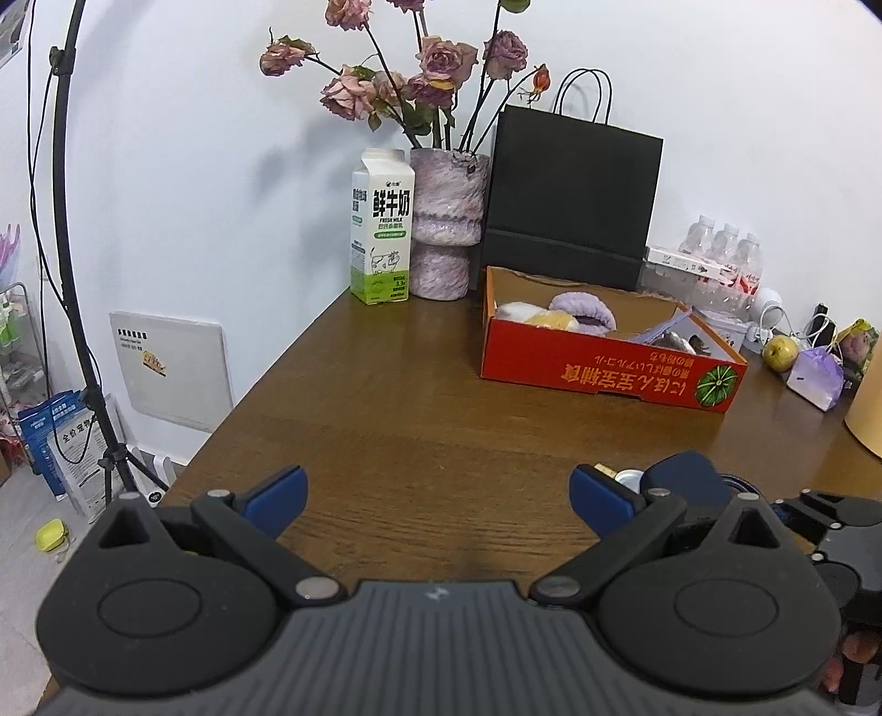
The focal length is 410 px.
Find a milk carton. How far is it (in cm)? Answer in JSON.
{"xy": [384, 177], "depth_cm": 53.2}
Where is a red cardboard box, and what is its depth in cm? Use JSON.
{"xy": [525, 354], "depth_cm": 42.1}
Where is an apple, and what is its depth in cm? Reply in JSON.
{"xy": [779, 354], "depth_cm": 54.7}
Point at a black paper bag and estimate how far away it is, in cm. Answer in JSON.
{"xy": [571, 185], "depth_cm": 55.3}
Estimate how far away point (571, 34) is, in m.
0.52
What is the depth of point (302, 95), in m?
0.62
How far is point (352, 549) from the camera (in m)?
0.24
